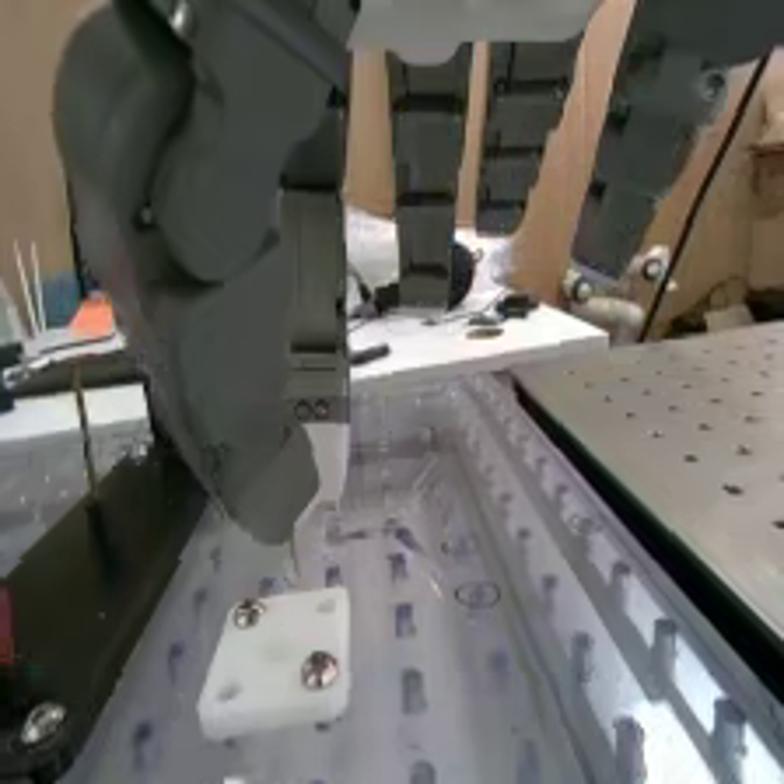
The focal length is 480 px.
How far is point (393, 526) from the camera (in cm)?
20.1
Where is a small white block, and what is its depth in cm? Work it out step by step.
Position in the image: (281, 663)
Edge pixels: (211, 665), (348, 665)
Size in pixels = 348 - 211 = 137 px
Real size ≈ 4.0 cm
Depth = focal length * real size / size in pixels = 480 * 4.0 / 137 = 14.0 cm
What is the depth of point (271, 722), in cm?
12.5
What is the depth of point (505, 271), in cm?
110.7
